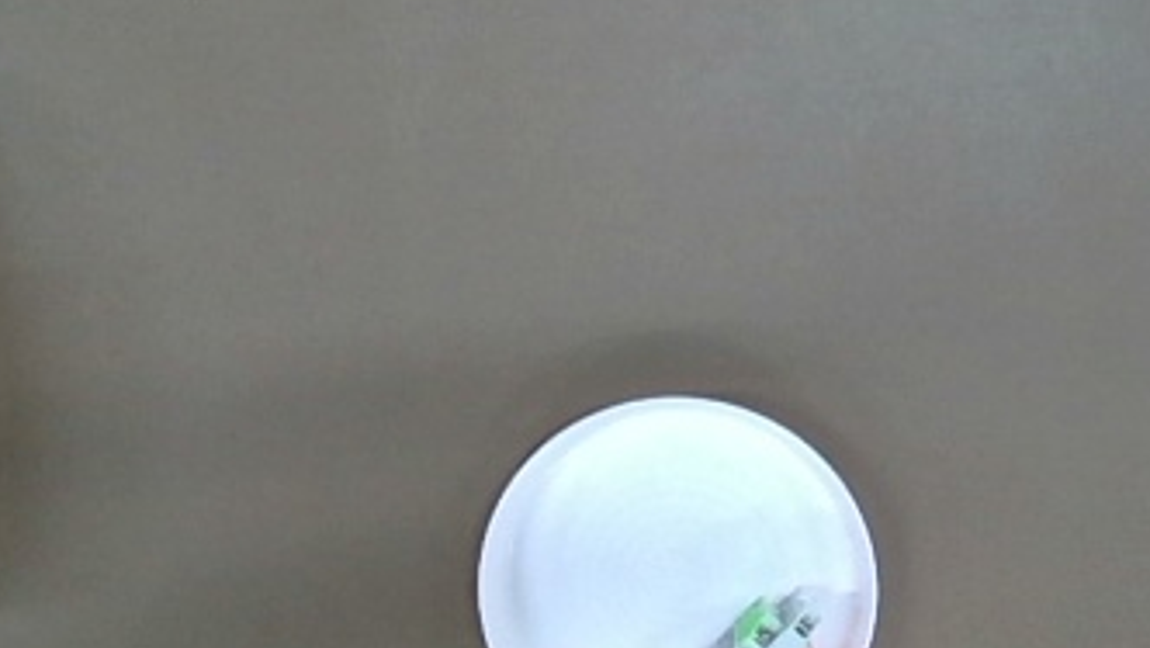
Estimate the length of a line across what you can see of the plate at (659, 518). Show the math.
Actual size ≈ 18.3 cm
Edge pixels: (479, 589), (874, 589)
Apparent size = 874 - 479 = 395 px
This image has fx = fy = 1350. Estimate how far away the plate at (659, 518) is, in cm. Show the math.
Depth = focal length * actual size / apparent size = 1350 * 18.3 / 395 = 62.5 cm
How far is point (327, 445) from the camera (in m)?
0.63
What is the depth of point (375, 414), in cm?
63.0
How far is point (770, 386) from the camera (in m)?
0.62
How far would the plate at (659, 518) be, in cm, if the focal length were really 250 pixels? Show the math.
Depth = focal length * actual size / apparent size = 250 * 18.3 / 395 = 11.6 cm
